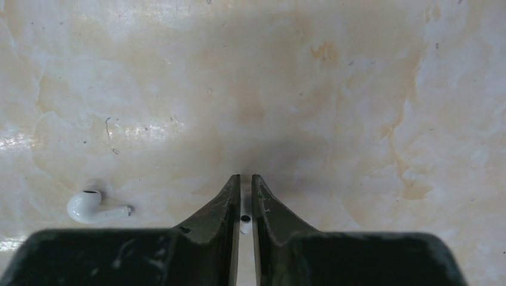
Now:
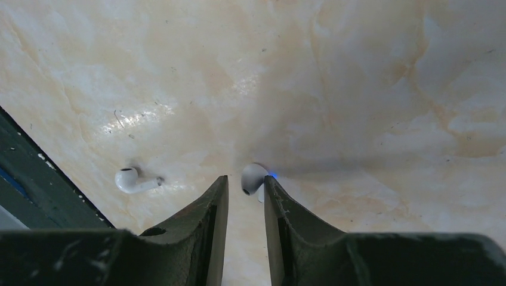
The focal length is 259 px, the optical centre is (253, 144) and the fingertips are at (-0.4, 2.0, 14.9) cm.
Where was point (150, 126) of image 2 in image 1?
[150, 143]
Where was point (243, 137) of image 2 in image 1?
[252, 167]
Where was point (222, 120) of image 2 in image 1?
[238, 148]
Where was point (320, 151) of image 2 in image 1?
[316, 186]
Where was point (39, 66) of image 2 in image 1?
[17, 41]
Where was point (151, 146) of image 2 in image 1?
[138, 166]
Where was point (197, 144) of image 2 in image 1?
[199, 169]
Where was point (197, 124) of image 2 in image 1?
[209, 149]
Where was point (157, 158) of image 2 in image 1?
[140, 181]
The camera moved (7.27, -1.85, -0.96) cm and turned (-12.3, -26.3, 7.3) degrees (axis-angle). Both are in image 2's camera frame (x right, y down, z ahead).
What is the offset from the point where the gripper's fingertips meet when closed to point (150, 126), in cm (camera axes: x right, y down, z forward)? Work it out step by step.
In image 1: (150, 143)
Lens distortion: small
Without the rotation = (150, 143) rotated by (12.3, 26.3, -7.3) degrees = (270, 93)
Disparity in x = 270 - 150 = 120 px
Pixels from centre = 270 - 253 = 17 px
Depth = (focal length * move right - pixels from centre * move ahead) / disparity = (259 * 7.27 - 17 * (-0.96)) / 120 = (1882.93 - (-16.32)) / 120 = 1899.25 / 120 = 15.8 cm
Right of the camera = (x - centre x) * depth / focal length = (150 - 253) * 15.8 / 259 = -6.3 cm
Down from the camera = (y - centre y) * depth / focal length = (126 - 144) * 15.8 / 259 = -1.1 cm
From the fingertips = (right, down, depth) - fingertips = (-6.3, -1.1, 15.8) - (-0.4, 2.0, 14.9) = (-5.9, -3.1, 0.9) cm
Would closing now pinch that exact spot? no
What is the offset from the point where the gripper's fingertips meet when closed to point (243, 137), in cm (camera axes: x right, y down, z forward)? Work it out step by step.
In image 1: (252, 167)
Lens distortion: small
Without the rotation = (252, 167) rotated by (12.3, 26.3, -7.3) degrees = (380, 101)
Disparity in x = 380 - 243 = 137 px
Pixels from centre = 380 - 253 = 127 px
Depth = (focal length * move right - pixels from centre * move ahead) / disparity = (259 * 7.27 - 127 * (-0.96)) / 137 = (1882.93 - (-121.92)) / 137 = 2004.85 / 137 = 14.6 cm
Right of the camera = (x - centre x) * depth / focal length = (243 - 253) * 14.6 / 259 = -0.6 cm
Down from the camera = (y - centre y) * depth / focal length = (137 - 144) * 14.6 / 259 = -0.4 cm
From the fingertips = (right, down, depth) - fingertips = (-0.6, -0.4, 14.6) - (-0.4, 2.0, 14.9) = (-0.2, -2.4, -0.3) cm
Would closing now pinch that exact spot? no
